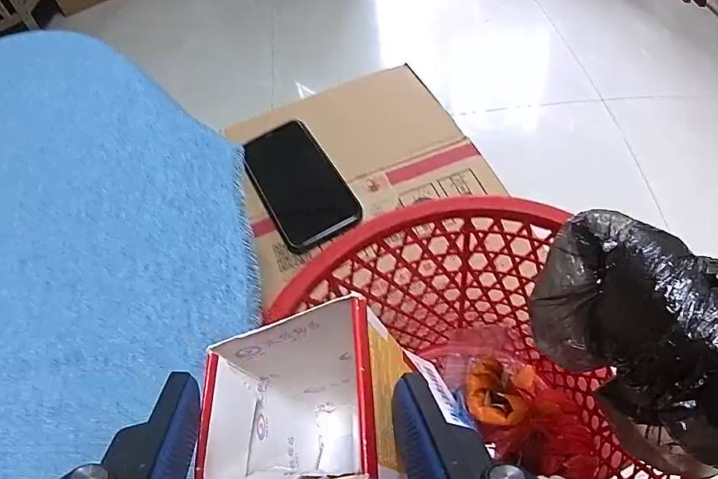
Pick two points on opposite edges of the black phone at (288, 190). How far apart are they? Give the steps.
Actual span ≈ 7.4 cm
Opposite edges: (263, 204), (334, 166)
Span in pixels = √((334 - 263)² + (204 - 166)²) = 81 px
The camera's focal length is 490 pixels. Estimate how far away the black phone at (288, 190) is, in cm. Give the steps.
Depth = focal length × actual span / span in pixels = 490 × 7.4 / 81 = 44.8 cm
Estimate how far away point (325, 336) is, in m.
0.121
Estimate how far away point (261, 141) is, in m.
0.484
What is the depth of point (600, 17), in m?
1.064
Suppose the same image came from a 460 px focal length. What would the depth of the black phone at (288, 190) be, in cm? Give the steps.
Depth = focal length × actual span / span in pixels = 460 × 7.4 / 81 = 42.0 cm
